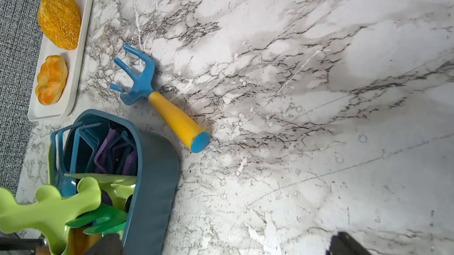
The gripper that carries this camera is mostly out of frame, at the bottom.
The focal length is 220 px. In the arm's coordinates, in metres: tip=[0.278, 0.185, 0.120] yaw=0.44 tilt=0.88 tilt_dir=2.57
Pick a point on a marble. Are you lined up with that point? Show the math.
Marble: at (353, 53)
Going straight down, the gripper lands at: (297, 217)
Gap right in the picture ≈ 0.055 m
Gap up in the picture ≈ 0.124 m
Picture right, in the arm's axes = (cos(yaw), sin(yaw)) = (cos(0.44), sin(0.44)) = (0.905, 0.426)
Picture up, in the arm's axes = (-sin(yaw), cos(yaw)) = (-0.426, 0.905)
Move = gap right * picture right + gap up * picture up = 0.055 * (0.905, 0.426) + 0.124 * (-0.426, 0.905) = (-0.003, 0.136) m
New position = tip + move = (0.278, 0.185) + (-0.003, 0.136) = (0.275, 0.321) m
Length of the move = sqrt((-0.003)^2 + 0.136^2) = 0.136 m
Lined up (within 0.02 m)? 0.136 >= 0.02, so no
